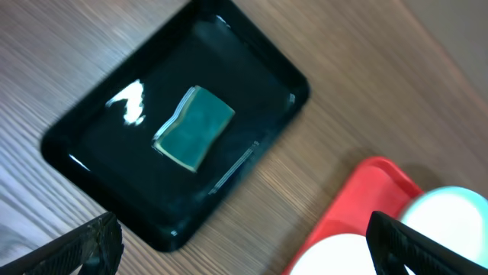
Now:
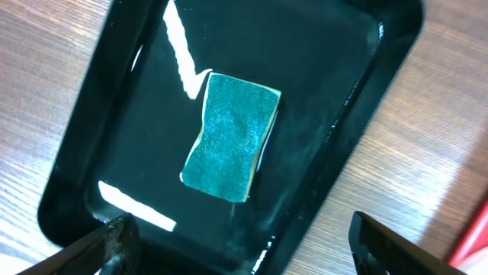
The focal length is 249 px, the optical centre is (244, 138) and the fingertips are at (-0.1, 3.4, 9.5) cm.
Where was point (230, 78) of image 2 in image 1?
[210, 92]
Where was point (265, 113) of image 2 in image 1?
[222, 119]
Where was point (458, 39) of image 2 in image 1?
[326, 117]
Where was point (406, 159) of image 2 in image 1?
[292, 174]
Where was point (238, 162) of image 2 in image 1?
[198, 143]
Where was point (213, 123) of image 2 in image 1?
[190, 115]
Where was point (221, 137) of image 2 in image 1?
[192, 124]
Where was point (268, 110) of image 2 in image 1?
[225, 118]
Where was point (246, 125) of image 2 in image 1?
[210, 122]
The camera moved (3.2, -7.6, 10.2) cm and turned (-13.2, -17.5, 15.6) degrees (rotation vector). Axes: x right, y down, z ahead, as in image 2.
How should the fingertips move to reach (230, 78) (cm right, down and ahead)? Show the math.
Same point in image 1: (210, 92)
Lens distortion: small
Corrected for the turn = (210, 92) rotated by (13.2, 17.5, -15.6) degrees = (266, 31)
Disparity in y = 31 − 78 = -47 px
Pixels from centre = 31 − 138 = -107 px
Depth = (focal length × move down − pixels from centre × move ahead) / disparity = (249 × (-7.6) − (-107) × 10.2) / (-47) = (-1892.4 − (-1091.4)) / (-47) = -801 / (-47) = 17.0 cm
Right of the camera = (x − centre x) × depth / focal length = (230 − 244) × 17.0 / 249 = -1.0 cm
Down from the camera = (y − centre y) × depth / focal length = (78 − 138) × 17.0 / 249 = -4.1 cm
From the fingertips = (right, down, depth) − fingertips = (-1.0, -4.1, 17.0) − (-0.1, 3.4, 9.5) = (-0.9, -7.5, 7.5) cm
Is that point where the fingertips would close? no
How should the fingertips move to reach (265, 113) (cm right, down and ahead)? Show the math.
Same point in image 1: (222, 119)
Lens distortion: small
Corrected for the turn = (222, 119) rotated by (13.2, 17.5, -15.6) degrees = (286, 55)
Disparity in y = 55 − 113 = -58 px
Pixels from centre = 55 − 138 = -83 px
Depth = (focal length × move down − pixels from centre × move ahead) / disparity = (249 × (-7.6) − (-83) × 10.2) / (-58) = (-1892.4 − (-846.6)) / (-58) = -1045.8 / (-58) = 18.0 cm
Right of the camera = (x − centre x) × depth / focal length = (265 − 244) × 18.0 / 249 = 1.5 cm
Down from the camera = (y − centre y) × depth / focal length = (113 − 138) × 18.0 / 249 = -1.8 cm
From the fingertips = (right, down, depth) − fingertips = (1.5, -1.8, 18.0) − (-0.1, 3.4, 9.5) = (1.6, -5.2, 8.5) cm
Is that point where the fingertips would close? no
